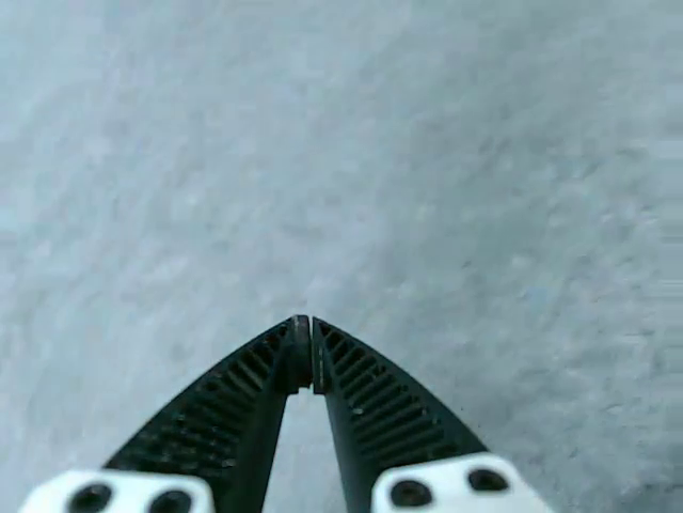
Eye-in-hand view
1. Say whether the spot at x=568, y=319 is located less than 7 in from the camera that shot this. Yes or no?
no
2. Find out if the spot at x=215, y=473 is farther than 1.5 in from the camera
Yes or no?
yes
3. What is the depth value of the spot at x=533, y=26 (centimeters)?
29.2
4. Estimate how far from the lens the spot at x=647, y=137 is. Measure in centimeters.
29.4
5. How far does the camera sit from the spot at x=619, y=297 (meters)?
0.294
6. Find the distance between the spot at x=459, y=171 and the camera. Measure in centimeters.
29.1
